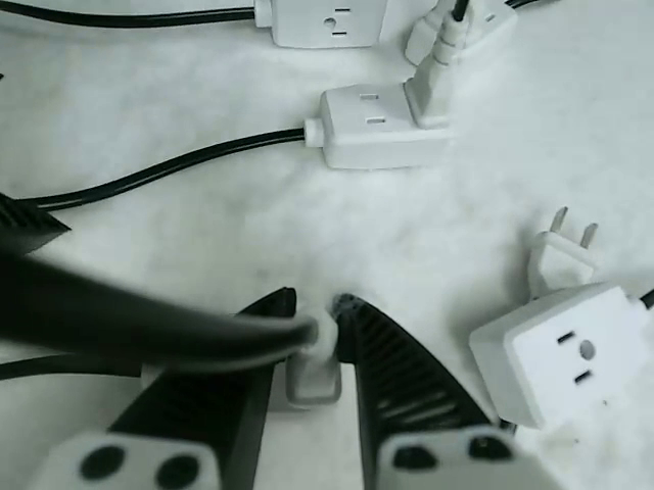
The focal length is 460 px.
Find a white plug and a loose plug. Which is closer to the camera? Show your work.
White plug: pixel (313, 383), depth ≈ 12.0 cm
Loose plug: pixel (556, 255), depth ≈ 16.7 cm
Depths: 12.0 < 16.7
Answer: white plug
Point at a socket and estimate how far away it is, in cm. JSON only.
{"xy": [568, 353], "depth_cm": 13.7}
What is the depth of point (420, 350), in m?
0.110
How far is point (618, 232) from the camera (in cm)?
18.6
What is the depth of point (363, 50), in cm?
22.1
